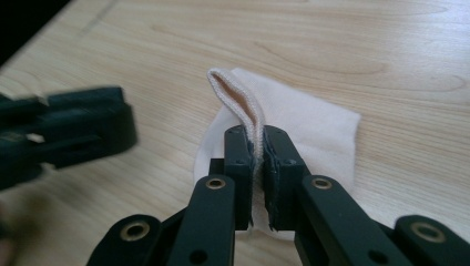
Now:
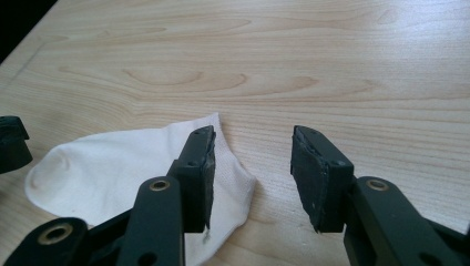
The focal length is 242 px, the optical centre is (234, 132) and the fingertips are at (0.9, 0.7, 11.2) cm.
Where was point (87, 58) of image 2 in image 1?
[192, 20]
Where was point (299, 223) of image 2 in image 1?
out of view
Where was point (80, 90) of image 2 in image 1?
[192, 58]
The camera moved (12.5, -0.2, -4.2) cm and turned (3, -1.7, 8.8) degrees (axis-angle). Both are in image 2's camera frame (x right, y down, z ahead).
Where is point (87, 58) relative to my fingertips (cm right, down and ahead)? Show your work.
Match in image 1: (192, 20)
Lens distortion: small
Corrected for the turn = (192, 20) rotated by (-3, 1.7, -8.8) degrees = (185, 42)
Disparity in x = 185 - 87 = 98 px
Pixels from centre = 185 - 234 = -49 px
Depth = (focal length * move right - pixels from centre * move ahead) / disparity = (242 * 12.5 - (-49) * (-4.2)) / 98 = (3025 - 205.8) / 98 = 2819.2 / 98 = 28.8 cm
Right of the camera: about -17.8 cm
Down from the camera: about -8.9 cm
Offset = (right, down, depth) - fingertips = (-17.8, -8.9, 28.8) - (0.9, 0.7, 11.2) = (-18.7, -9.6, 17.6) cm
If I closed now, would that point be between the fingertips? no
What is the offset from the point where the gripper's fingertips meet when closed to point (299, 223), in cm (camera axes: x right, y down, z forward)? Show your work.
Match in image 1: out of view, so can't triangulate
Estimated depth: about 12.1 cm
Right of the camera = (x - centre x) * depth / focal length = (299 - 234) * 12.1 / 242 = 3.2 cm
Down from the camera = (y - centre y) * depth / focal length = (223 - 132) * 12.1 / 242 = 4.5 cm
Offset = (right, down, depth) - fingertips = (3.2, 4.5, 12.1) - (0.9, 0.7, 11.2) = (2.3, 3.8, 0.9) cm
If I closed now, would that point be between the fingertips? no
